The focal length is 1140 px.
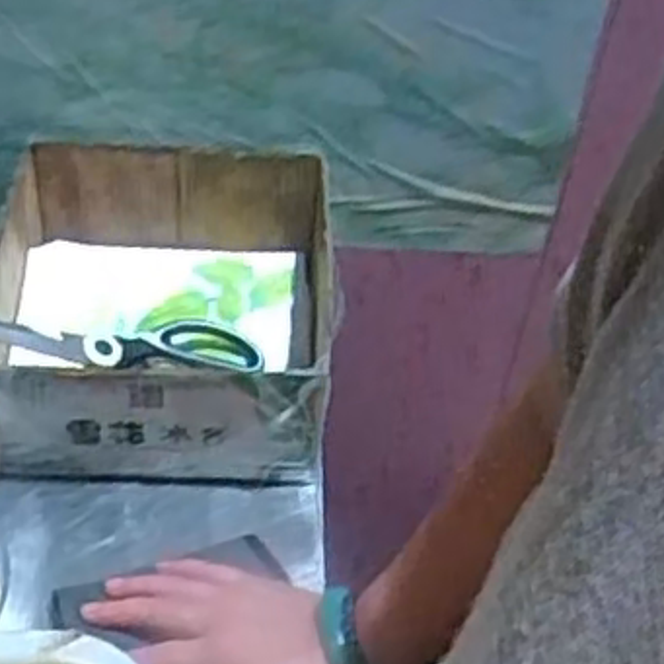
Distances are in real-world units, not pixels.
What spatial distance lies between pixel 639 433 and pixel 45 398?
0.48 meters

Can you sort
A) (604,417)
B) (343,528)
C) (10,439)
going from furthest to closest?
(343,528) → (10,439) → (604,417)

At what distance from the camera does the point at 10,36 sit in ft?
2.41

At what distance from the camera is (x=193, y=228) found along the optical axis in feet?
2.71

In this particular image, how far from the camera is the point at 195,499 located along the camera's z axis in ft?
2.32

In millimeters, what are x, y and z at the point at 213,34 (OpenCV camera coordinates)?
(-77, -192, 744)

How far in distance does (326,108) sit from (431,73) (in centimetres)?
7.3

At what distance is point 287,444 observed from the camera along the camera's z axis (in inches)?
27.30

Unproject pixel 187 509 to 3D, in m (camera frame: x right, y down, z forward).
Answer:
(-0.089, 0.110, 0.701)

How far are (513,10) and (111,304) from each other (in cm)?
33.0

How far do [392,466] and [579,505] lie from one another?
28.30 inches

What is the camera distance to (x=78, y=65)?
0.76 meters

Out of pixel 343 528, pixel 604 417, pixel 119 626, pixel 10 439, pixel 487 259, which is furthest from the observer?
pixel 343 528

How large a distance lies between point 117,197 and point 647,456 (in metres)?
0.62

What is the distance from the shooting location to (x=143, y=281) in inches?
31.57

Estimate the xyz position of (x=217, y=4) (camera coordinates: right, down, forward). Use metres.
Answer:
(-0.073, -0.207, 0.730)

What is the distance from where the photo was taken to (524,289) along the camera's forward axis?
2.950 feet

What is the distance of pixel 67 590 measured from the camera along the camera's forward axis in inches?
25.43

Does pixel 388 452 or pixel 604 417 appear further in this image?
pixel 388 452

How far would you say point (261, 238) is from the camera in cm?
83.3

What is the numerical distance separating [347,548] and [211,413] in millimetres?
383

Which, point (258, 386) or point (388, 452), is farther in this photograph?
point (388, 452)

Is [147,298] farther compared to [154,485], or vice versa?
[147,298]
